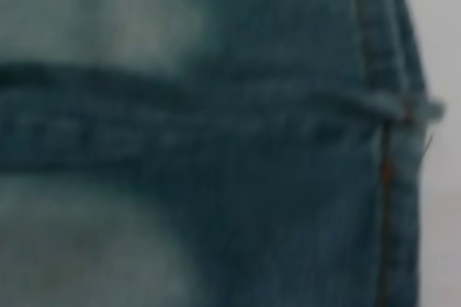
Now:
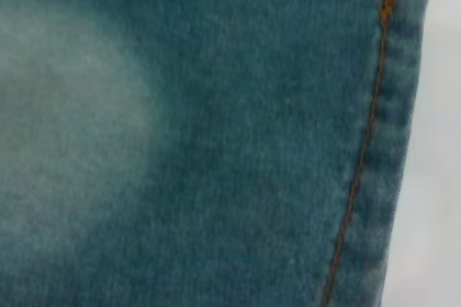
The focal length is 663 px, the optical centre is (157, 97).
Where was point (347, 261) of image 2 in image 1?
out of view
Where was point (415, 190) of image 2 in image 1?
out of view
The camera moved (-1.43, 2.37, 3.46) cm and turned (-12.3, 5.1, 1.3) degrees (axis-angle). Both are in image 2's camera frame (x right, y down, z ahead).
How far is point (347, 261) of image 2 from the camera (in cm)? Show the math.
Match in image 1: out of view, so can't triangulate
Depth ≈ 21.3 cm
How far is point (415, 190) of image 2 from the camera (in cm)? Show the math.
Match in image 1: out of view, so can't triangulate
Depth ≈ 22.1 cm
